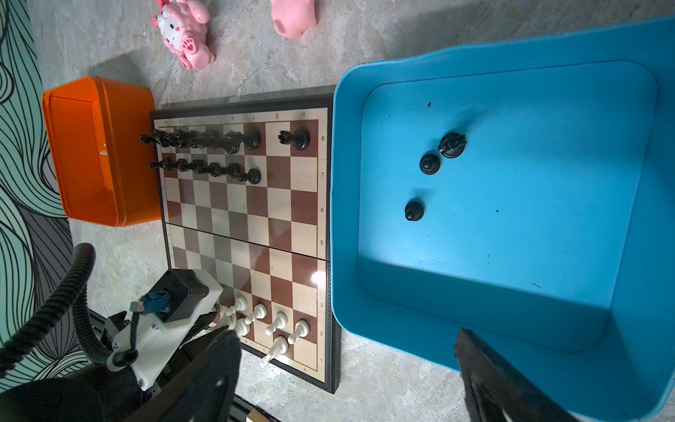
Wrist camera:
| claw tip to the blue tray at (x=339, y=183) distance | 11 cm. |
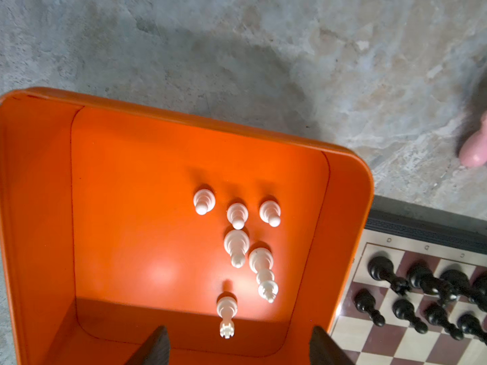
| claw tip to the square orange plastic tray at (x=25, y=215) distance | 13 cm. |
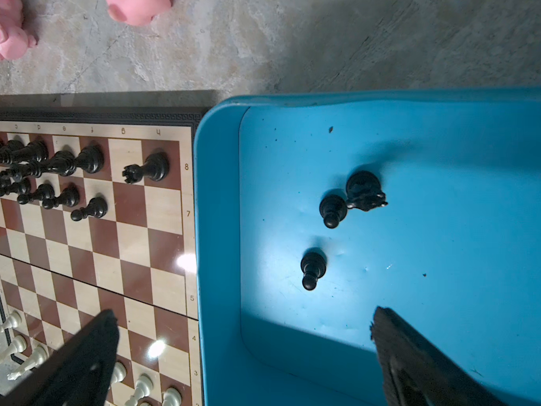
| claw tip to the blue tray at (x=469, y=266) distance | 13 cm. |
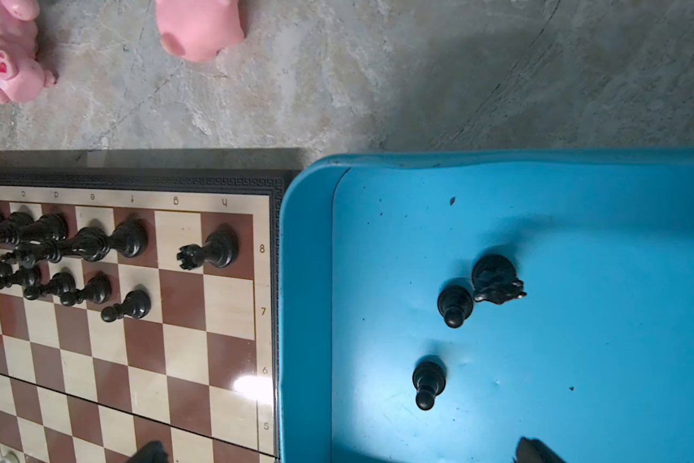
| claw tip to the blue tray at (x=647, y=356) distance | 14 cm. |
